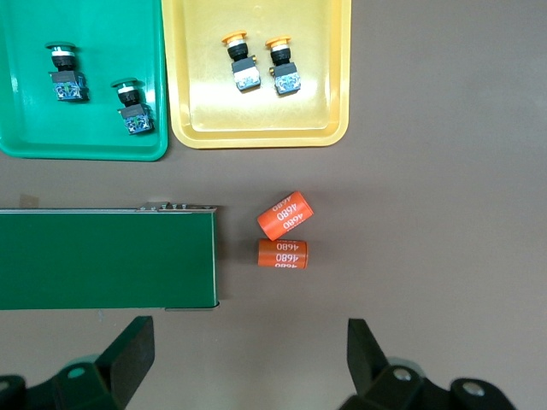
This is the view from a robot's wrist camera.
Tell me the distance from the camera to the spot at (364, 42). roughly 0.499 m
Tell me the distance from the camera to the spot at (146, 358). roughly 0.142 m
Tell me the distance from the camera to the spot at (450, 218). roughly 0.564 m
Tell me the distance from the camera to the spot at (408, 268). roughly 0.580 m
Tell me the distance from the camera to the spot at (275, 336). roughly 0.597 m
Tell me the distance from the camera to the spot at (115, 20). roughly 0.480 m
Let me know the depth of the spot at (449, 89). roughly 0.519 m
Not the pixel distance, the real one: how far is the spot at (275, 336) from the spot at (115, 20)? roughly 0.572 m
